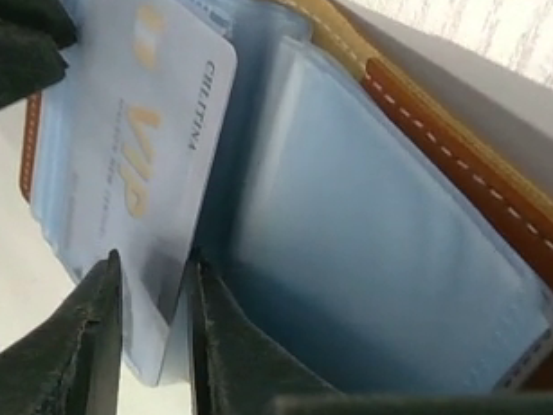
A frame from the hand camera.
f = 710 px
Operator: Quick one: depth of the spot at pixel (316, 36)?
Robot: around 118mm
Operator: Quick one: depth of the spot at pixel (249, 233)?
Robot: around 133mm
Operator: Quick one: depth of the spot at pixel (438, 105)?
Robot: around 107mm
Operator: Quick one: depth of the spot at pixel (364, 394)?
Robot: around 122mm
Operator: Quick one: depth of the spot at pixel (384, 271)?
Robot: around 111mm
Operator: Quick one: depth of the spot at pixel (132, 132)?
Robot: around 146mm
